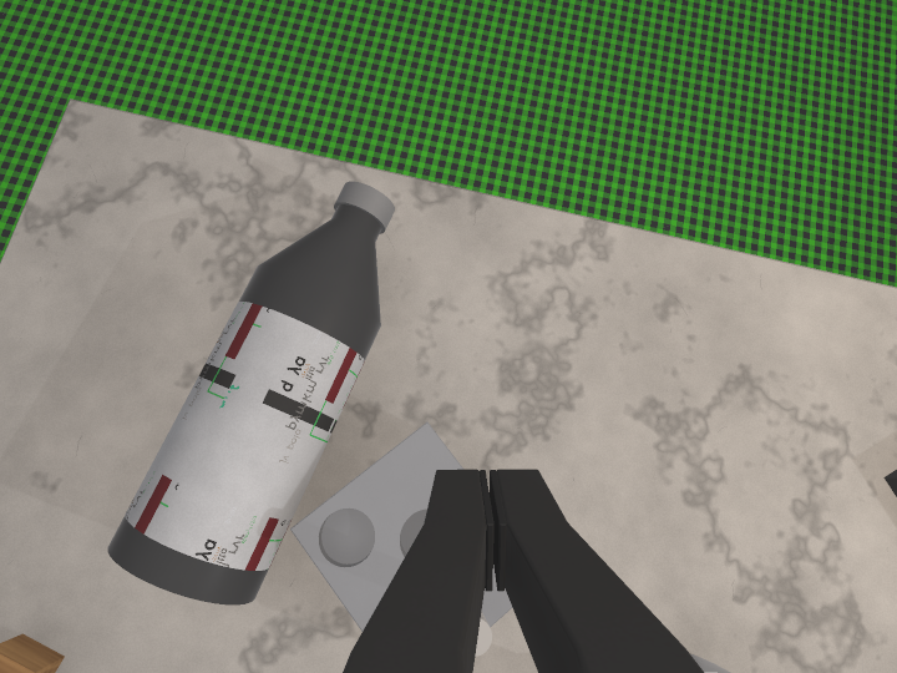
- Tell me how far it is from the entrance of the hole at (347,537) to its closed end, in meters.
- Roughly 0.009 metres
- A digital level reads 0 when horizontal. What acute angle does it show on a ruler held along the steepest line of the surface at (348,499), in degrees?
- Roughly 0 deg
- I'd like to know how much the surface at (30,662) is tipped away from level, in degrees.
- Roughly 89 deg
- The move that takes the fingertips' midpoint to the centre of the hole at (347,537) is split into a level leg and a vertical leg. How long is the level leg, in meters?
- Roughly 0.049 metres
